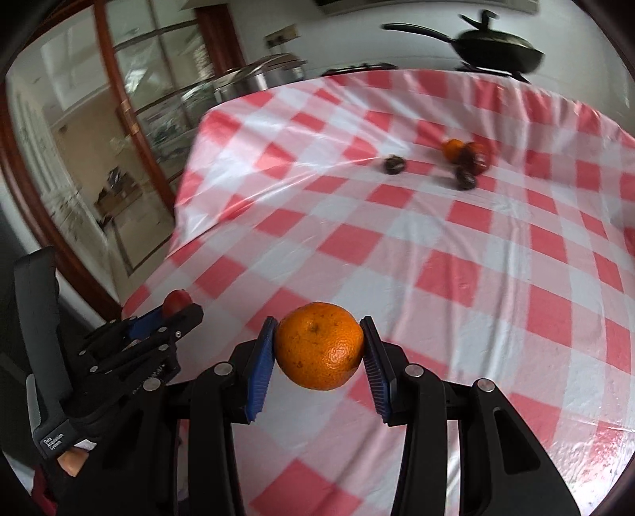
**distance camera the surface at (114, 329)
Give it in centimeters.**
Approx. 15 centimeters

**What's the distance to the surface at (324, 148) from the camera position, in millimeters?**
Approx. 392 millimeters

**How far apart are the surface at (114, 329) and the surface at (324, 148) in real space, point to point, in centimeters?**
Approx. 40 centimeters

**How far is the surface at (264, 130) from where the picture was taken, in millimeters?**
Approx. 348 millimeters

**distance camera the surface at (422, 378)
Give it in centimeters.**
Approx. 7 centimeters

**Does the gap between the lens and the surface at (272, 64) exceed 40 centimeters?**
Yes

